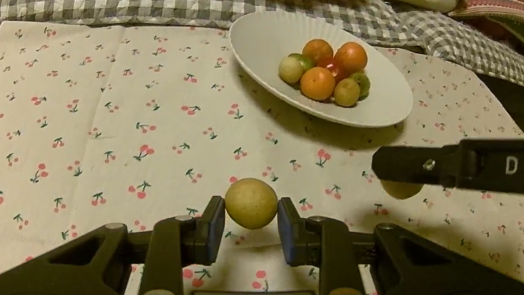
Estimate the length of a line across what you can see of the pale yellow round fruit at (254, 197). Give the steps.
Physical size ≈ 2.4 cm
Edge pixels: (238, 224), (264, 182)
Apparent size = √((264 − 238)² + (224 − 182)²) = 49 px
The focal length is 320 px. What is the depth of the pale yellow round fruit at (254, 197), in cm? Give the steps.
Distance from the camera = focal length × physical size / apparent size = 320 × 2.4 / 49 = 15.7 cm
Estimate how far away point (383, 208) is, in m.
0.239
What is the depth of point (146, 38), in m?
0.361
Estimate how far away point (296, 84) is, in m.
0.331
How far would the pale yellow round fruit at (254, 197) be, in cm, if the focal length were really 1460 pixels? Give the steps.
Distance from the camera = focal length × physical size / apparent size = 1460 × 2.4 / 49 = 71.5 cm
